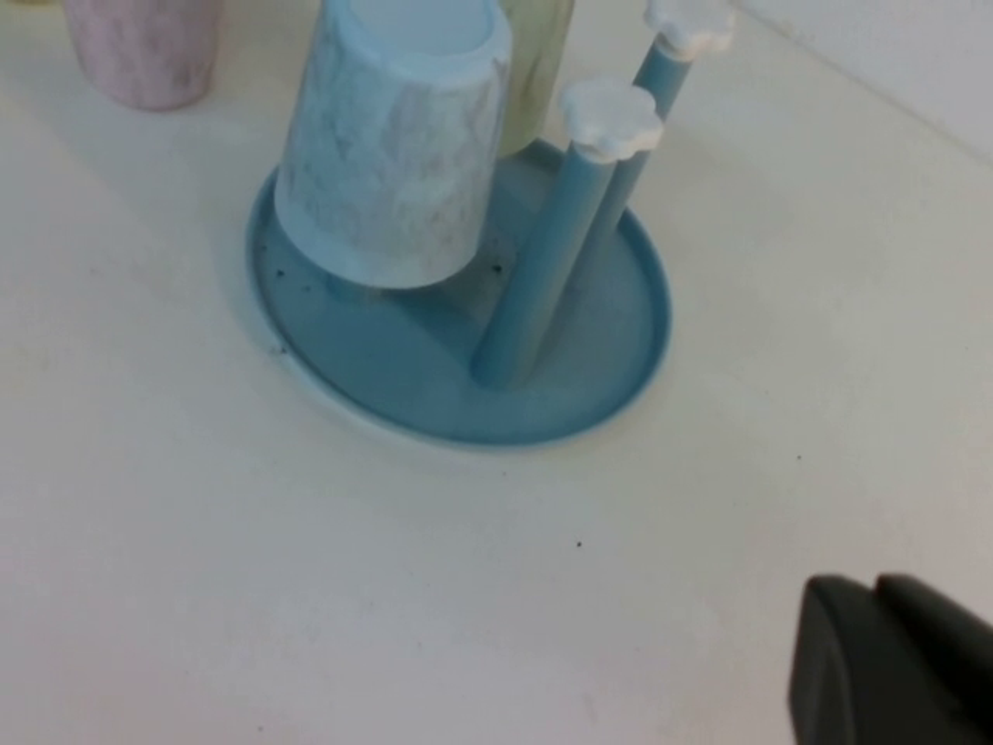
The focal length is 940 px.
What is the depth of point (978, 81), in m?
0.57
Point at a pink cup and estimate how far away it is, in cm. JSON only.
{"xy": [146, 53], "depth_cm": 39.8}
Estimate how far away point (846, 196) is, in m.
0.54
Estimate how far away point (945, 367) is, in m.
0.48
